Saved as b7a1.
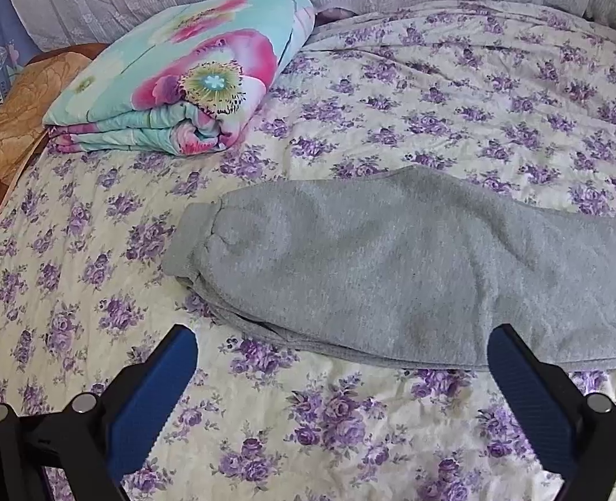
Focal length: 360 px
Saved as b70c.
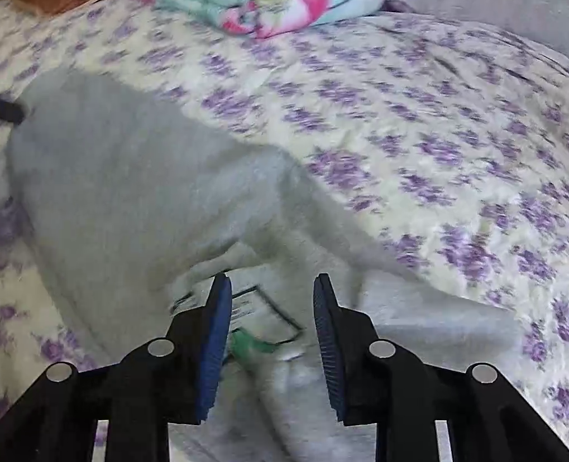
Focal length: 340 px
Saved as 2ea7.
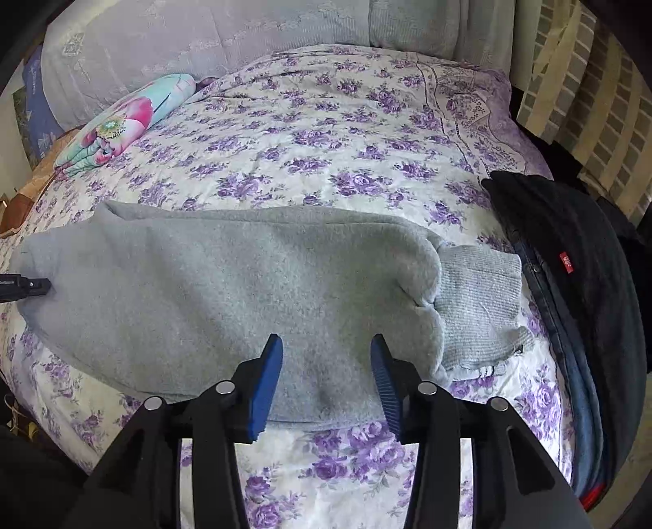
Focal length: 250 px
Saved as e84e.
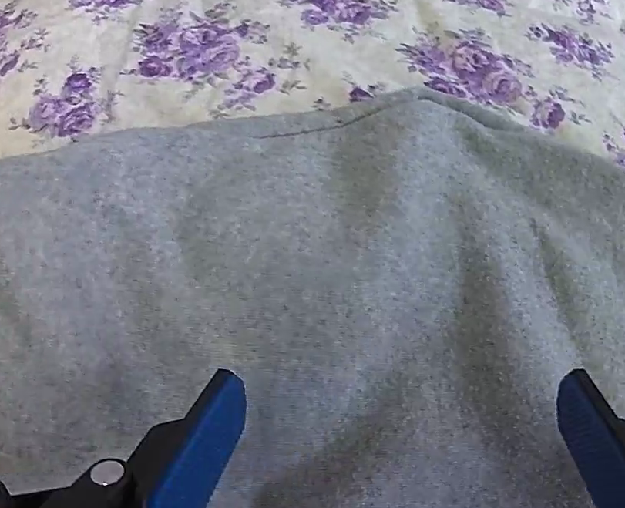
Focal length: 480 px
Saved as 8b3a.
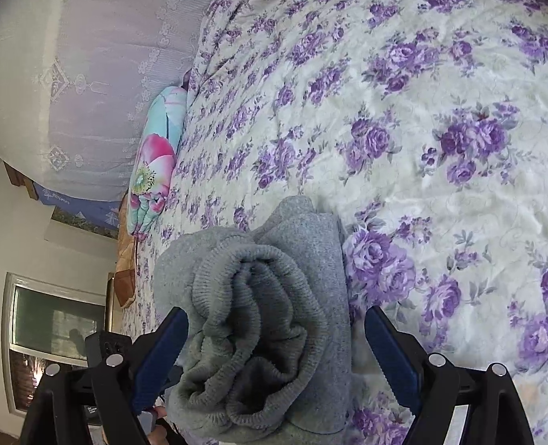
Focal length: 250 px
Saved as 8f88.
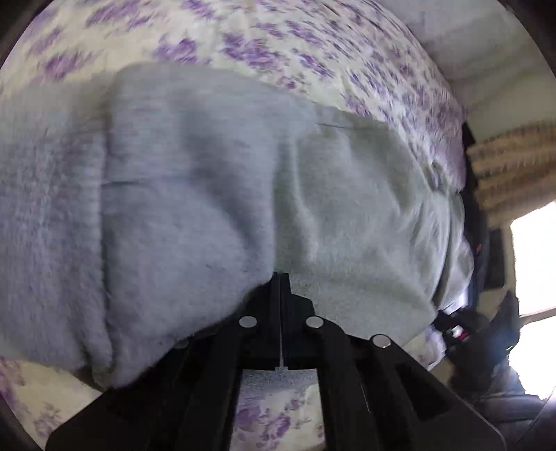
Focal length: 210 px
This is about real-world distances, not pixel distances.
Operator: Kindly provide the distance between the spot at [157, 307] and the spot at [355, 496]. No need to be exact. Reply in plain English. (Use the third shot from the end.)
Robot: The actual distance between the spot at [157, 307] and the spot at [355, 496] is close to 84 mm.
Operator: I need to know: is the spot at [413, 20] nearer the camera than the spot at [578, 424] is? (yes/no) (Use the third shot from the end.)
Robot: No
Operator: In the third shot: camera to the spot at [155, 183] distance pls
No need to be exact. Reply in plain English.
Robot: From the lens, the spot at [155, 183] is about 320 mm away.
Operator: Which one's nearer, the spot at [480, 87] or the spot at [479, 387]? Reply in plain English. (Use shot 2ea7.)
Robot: Of the spot at [480, 87] and the spot at [479, 387], nearest the camera position is the spot at [479, 387].
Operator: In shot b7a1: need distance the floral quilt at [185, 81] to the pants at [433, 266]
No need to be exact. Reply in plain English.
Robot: The straight-line distance between the floral quilt at [185, 81] and the pants at [433, 266] is 379 mm.
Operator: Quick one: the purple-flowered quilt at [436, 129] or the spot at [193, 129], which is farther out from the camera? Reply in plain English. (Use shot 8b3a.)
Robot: Of the spot at [193, 129] and the purple-flowered quilt at [436, 129], the one farther from the camera is the spot at [193, 129].
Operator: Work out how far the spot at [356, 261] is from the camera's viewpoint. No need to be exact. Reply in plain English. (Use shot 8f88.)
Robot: The z-distance from the camera to the spot at [356, 261] is 135 mm.
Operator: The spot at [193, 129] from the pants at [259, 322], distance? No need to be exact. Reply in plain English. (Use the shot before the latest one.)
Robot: As the crow flies, the spot at [193, 129] to the pants at [259, 322] is 628 mm.
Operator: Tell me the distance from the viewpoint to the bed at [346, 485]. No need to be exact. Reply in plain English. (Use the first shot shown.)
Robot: The camera depth at the bed at [346, 485] is 231 mm.
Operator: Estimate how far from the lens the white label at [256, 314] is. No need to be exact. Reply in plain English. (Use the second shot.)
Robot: The z-distance from the camera to the white label at [256, 314] is 203 mm.
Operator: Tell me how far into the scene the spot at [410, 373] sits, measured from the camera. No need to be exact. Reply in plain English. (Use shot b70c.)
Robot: The z-distance from the camera to the spot at [410, 373] is 71 mm.
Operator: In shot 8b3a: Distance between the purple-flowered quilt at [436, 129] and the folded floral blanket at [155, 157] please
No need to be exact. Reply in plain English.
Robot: Measured in 3D, the distance from the purple-flowered quilt at [436, 129] to the folded floral blanket at [155, 157] is 651 mm.
